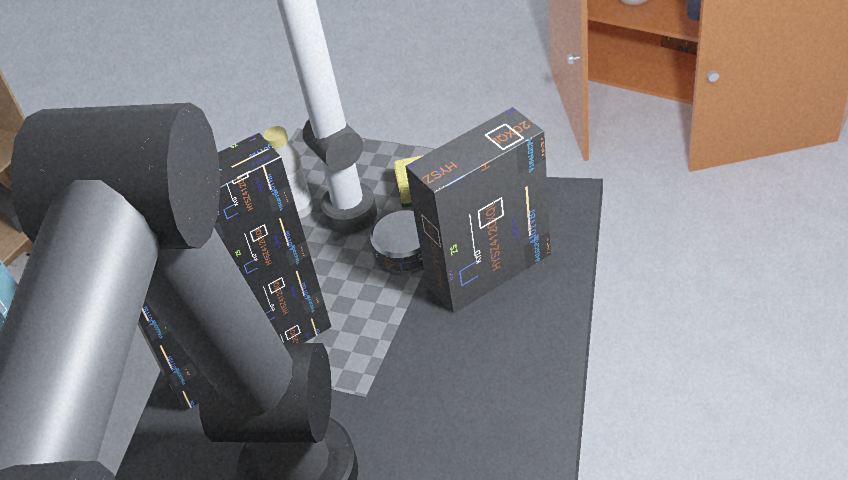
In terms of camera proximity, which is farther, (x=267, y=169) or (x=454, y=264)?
(x=454, y=264)

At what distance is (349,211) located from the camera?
1.384 m

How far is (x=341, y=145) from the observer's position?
4.267ft

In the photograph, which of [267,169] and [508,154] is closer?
[267,169]

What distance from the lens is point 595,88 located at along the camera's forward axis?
2.985m

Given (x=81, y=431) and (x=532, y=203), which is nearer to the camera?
(x=81, y=431)

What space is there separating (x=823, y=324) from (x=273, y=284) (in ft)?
5.094

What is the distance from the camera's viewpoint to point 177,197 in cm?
67.4

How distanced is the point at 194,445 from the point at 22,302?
0.611 m

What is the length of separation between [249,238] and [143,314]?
0.138m

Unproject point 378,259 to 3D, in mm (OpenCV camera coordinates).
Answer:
(-59, 25, 1347)

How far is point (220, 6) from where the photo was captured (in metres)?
3.536

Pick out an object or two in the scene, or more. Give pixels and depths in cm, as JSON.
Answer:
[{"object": "box", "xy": [481, 208], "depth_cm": 119.8}]

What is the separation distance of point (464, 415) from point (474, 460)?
0.060 m

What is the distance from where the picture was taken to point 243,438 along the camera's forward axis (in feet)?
3.326

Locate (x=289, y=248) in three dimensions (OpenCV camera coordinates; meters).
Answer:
(-0.152, 0.010, 1.174)

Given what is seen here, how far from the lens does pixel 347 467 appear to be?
1110 mm

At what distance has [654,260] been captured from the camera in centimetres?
250.6
